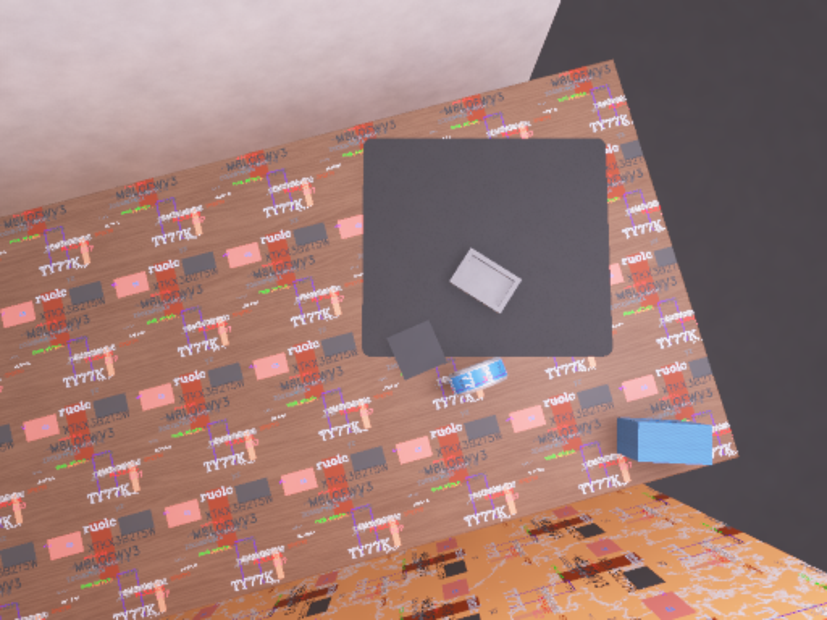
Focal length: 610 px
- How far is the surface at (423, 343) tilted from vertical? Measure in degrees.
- 90 deg.
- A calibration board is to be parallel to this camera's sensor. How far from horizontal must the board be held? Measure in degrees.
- 6 deg.
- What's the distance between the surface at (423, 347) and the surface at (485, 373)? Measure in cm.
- 12.4 cm.
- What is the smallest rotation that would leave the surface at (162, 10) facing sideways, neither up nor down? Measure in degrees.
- 0 deg.
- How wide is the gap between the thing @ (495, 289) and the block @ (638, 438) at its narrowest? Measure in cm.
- 24.3 cm.
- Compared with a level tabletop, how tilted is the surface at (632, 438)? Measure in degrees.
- 88 deg.
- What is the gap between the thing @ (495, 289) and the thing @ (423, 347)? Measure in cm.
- 6.8 cm.
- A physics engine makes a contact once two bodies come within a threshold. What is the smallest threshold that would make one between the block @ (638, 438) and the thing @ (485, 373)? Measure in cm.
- 18.9 cm.
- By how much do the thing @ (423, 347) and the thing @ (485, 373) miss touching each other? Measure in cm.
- 2.2 cm.
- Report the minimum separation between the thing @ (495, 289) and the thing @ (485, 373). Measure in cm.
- 7.1 cm.
